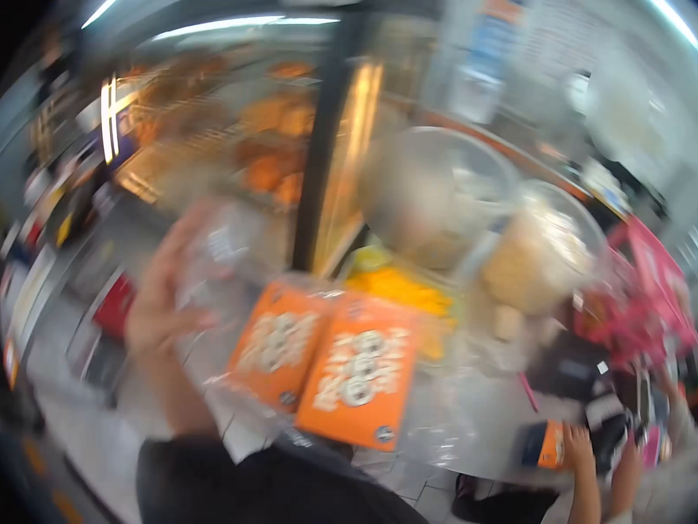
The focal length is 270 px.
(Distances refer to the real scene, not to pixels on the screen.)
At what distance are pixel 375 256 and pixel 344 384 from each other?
37.0 centimetres

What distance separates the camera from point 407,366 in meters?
0.29

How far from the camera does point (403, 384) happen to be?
0.28 m

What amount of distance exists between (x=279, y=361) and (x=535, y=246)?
0.59m

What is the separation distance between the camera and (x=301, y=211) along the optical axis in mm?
357

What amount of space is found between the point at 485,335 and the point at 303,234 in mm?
437

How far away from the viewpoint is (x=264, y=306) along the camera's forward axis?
37.9cm

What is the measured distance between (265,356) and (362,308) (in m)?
0.15

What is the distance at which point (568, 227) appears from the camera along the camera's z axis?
50.5 cm

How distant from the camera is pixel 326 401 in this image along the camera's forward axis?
0.26 meters

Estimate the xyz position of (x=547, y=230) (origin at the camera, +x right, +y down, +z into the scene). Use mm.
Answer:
(465, -78, 504)

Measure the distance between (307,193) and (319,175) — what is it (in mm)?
30

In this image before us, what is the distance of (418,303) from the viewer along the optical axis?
53.6 centimetres

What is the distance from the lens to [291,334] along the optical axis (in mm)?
365

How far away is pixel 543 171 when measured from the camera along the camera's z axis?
1132mm

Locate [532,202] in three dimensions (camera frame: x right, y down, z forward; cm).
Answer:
(42.9, -14.4, 51.5)

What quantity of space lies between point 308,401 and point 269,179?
41.9 cm

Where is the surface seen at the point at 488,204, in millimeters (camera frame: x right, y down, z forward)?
(327, -139, 568)
